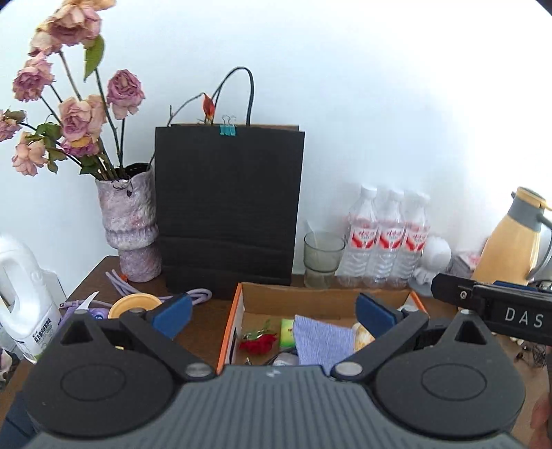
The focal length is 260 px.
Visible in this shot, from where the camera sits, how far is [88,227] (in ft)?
1.90

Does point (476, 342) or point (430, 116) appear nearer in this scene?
point (476, 342)

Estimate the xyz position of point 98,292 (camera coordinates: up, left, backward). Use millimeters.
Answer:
(-133, 382, -454)

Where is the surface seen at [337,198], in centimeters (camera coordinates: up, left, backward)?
(6.8, -13.1, -52.2)

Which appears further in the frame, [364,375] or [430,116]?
[430,116]

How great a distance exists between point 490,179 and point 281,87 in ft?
1.81

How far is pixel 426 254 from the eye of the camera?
20.05 inches

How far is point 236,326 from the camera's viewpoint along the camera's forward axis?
0.39 meters

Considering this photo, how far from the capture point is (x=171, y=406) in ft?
0.14

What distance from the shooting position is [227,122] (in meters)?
0.45

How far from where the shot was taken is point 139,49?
1.265 feet

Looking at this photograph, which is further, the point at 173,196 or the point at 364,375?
the point at 173,196

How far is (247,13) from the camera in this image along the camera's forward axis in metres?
0.36

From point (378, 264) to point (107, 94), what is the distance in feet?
1.96

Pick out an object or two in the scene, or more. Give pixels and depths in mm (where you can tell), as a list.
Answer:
- green packet [286, 332]
- yellow mug [136, 303]
- black paper bag [229, 211]: 426 mm
- lilac cloth [323, 340]: 341 mm

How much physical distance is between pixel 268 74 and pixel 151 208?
0.34 metres

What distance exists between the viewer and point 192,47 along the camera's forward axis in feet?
1.28

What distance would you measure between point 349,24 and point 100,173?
1.832ft
